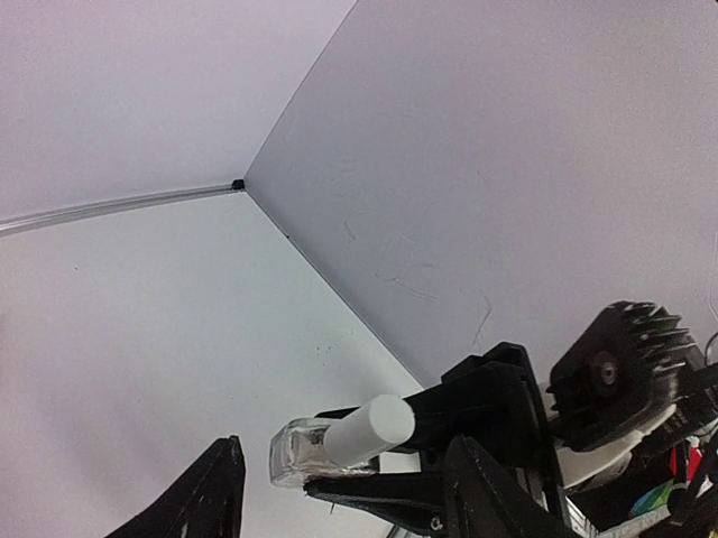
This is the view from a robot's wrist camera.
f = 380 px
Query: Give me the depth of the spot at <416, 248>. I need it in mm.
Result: around 743 mm
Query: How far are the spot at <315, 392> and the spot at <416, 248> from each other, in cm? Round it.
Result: around 34 cm
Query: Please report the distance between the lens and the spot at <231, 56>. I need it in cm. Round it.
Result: around 59 cm
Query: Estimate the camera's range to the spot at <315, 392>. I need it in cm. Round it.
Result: around 60 cm
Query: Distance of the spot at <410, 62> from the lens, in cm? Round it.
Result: around 67 cm
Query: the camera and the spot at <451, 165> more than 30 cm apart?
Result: yes
